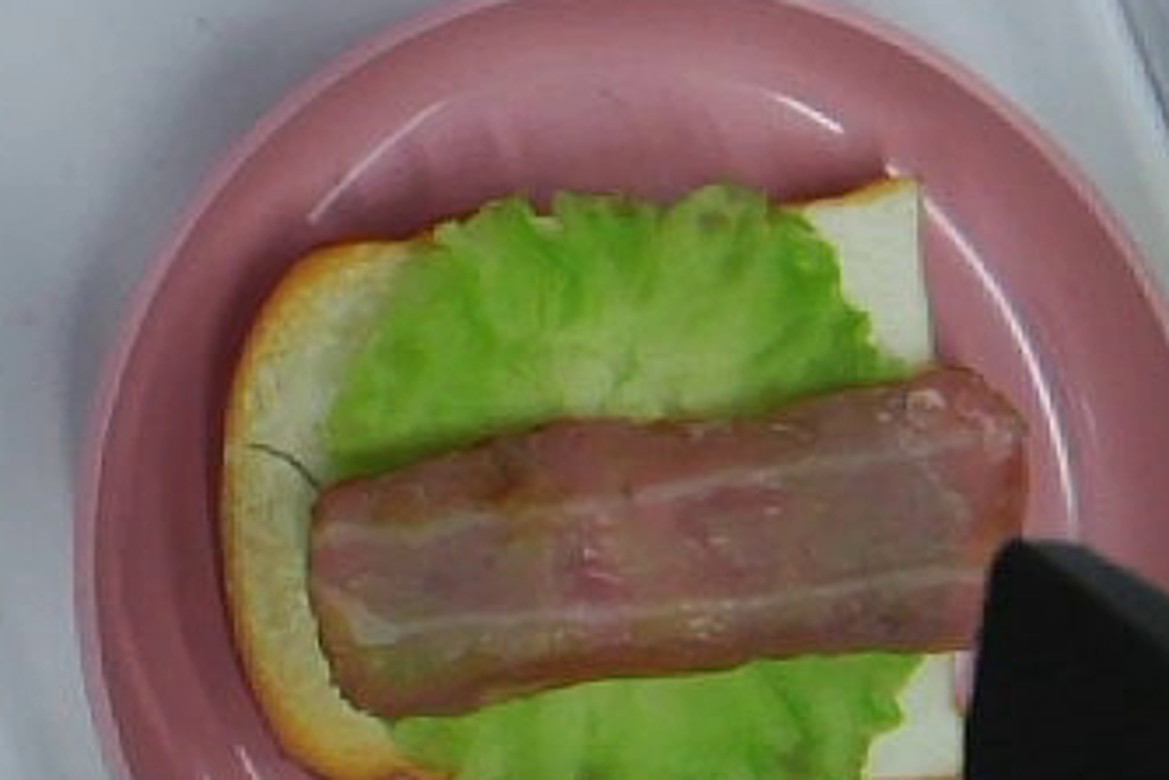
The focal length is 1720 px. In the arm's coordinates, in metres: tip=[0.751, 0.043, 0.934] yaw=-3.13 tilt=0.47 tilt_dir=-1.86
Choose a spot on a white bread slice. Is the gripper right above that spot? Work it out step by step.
White bread slice: pixel (327, 299)
Going straight down, the gripper lands at: (153, 486)
Error right in the image ≈ 0.029 m
Error up in the image ≈ 0.033 m
Image right, in the arm's axes = (cos(yaw), sin(yaw)) = (cos(-3.13), sin(-3.13)) = (-1.000, -0.012)
Image up, in the arm's axes = (-sin(yaw), cos(yaw)) = (0.012, -1.000)
Move = error right × image right + error up × image up = 0.029 × (-1.000, -0.012) + 0.033 × (0.012, -1.000) = (-0.029, -0.033) m
Goal = tip + move = (0.751, 0.043) + (-0.029, -0.033) = (0.722, 0.010) m
Length of the move = √((-0.029)² + (-0.033)²) = 0.044 m
Lined up (within 0.02 m)? 0.044 ≥ 0.02, so no
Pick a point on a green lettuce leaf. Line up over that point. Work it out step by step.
Green lettuce leaf: pixel (600, 306)
Going straight down, the gripper lands at: (153, 486)
Error right in the image ≈ 0.077 m
Error up in the image ≈ 0.032 m
Image right, in the arm's axes = (cos(yaw), sin(yaw)) = (cos(-3.13), sin(-3.13)) = (-1.000, -0.012)
Image up, in the arm's axes = (-sin(yaw), cos(yaw)) = (0.012, -1.000)
Move = error right × image right + error up × image up = 0.077 × (-1.000, -0.012) + 0.032 × (0.012, -1.000) = (-0.077, -0.033) m
Goal = tip + move = (0.751, 0.043) + (-0.077, -0.033) = (0.674, 0.010) m
Length of the move = √((-0.077)² + (-0.033)²) = 0.084 m
Lined up to begin with (within 0.02 m)? 0.084 ≥ 0.02, so no
